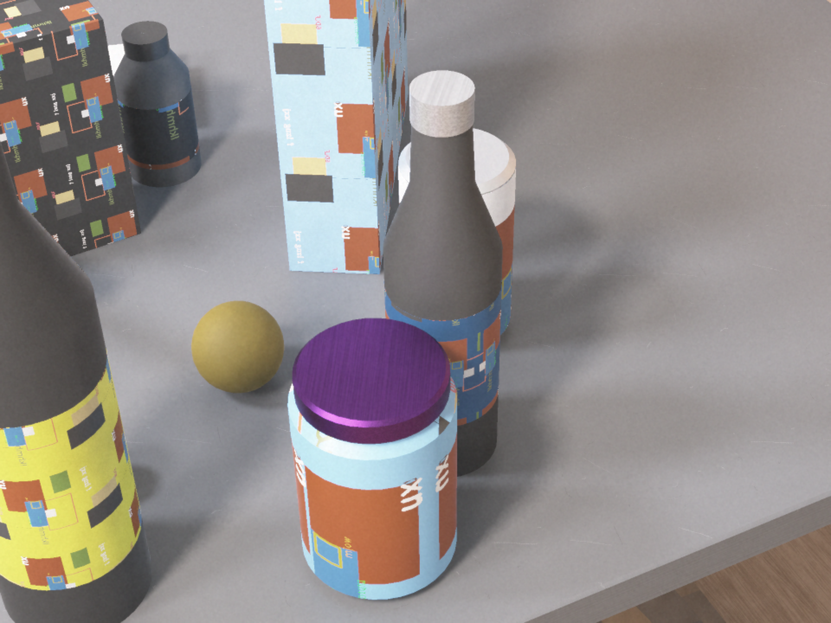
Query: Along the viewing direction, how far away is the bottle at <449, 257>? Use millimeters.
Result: 698 mm
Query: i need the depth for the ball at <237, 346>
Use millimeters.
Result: 811 mm
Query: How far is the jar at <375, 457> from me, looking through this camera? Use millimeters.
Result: 659 mm
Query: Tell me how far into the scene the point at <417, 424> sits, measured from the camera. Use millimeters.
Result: 658 mm
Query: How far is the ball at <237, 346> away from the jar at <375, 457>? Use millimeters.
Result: 179 mm
